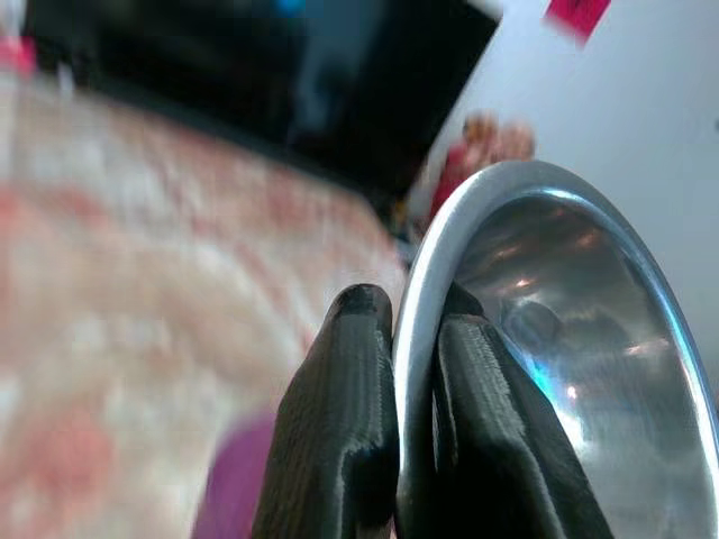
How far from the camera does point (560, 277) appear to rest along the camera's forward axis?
0.487 feet

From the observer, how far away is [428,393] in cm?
7.1

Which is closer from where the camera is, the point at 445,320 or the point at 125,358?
the point at 445,320

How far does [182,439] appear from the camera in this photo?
26.6 cm

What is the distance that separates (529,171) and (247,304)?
1.112ft

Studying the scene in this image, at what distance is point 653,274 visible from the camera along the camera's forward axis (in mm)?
148

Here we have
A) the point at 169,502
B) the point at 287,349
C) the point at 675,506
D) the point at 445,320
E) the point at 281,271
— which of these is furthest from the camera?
the point at 281,271

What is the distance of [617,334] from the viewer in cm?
15.4

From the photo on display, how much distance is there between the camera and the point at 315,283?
1.686 ft

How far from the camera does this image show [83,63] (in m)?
1.082

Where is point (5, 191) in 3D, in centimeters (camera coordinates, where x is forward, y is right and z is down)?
(40.7, -32.0, -6.9)

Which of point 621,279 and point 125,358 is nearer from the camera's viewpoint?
point 621,279

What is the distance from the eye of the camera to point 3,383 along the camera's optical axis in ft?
0.812

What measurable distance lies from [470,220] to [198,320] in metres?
0.316

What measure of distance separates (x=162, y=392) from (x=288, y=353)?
0.376 feet

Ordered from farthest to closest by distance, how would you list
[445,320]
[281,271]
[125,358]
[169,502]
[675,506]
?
[281,271] > [125,358] > [169,502] > [675,506] > [445,320]

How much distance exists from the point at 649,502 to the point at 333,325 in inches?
5.17

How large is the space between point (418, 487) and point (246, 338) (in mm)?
329

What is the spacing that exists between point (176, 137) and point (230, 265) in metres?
0.420

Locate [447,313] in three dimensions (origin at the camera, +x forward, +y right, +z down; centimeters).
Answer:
(8.1, 1.5, 0.8)

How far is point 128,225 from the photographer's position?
1.465 feet

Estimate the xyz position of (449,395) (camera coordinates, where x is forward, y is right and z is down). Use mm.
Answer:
(64, 12, 18)

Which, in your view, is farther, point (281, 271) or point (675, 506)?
point (281, 271)
